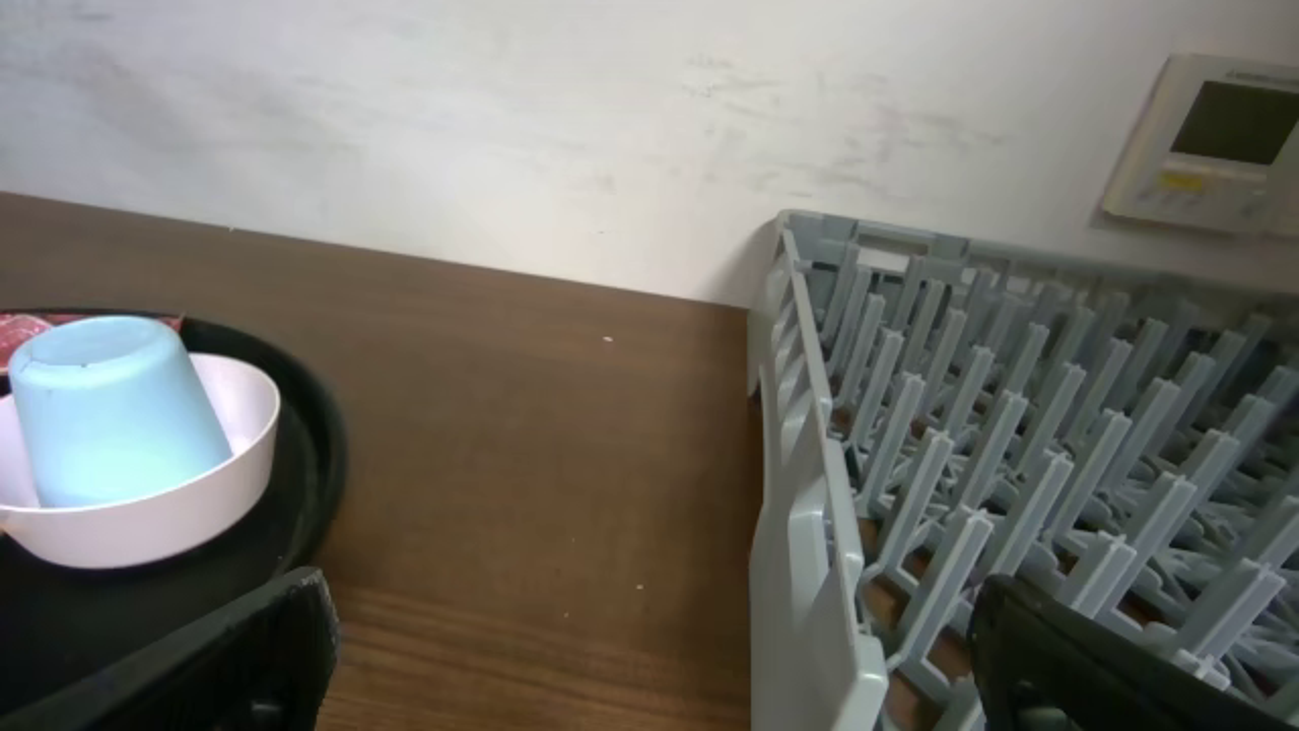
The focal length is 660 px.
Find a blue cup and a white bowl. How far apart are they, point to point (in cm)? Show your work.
Blue cup: pixel (124, 437), depth ≈ 25.9 cm
White bowl: pixel (132, 530), depth ≈ 26.2 cm
Difference across the image ≈ 3.8 cm
Depth difference = 26.2 − 25.9 = 0.3 cm
Total distance = √(difference across the image² + depth difference²) = √(3.8² + 0.3²) = 3.8 cm
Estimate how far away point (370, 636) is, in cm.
27.6
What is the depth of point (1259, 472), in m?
0.455
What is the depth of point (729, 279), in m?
0.609
